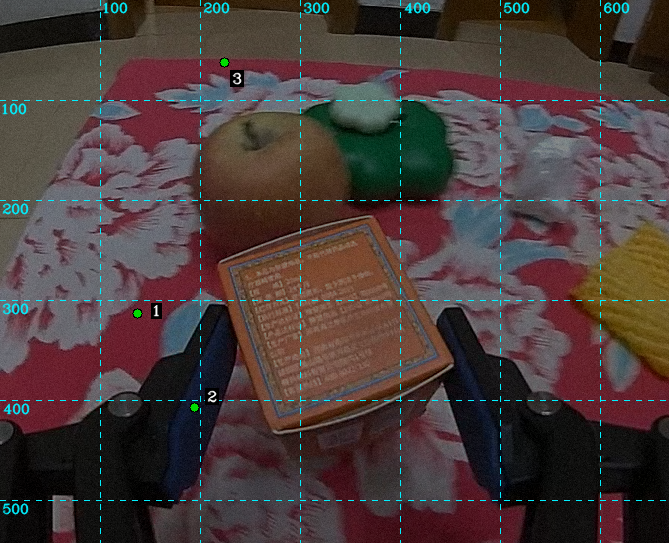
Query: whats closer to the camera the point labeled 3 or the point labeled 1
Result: the point labeled 1
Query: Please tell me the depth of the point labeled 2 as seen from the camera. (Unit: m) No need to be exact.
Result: 0.08 m
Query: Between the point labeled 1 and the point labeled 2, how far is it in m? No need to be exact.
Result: 0.12 m
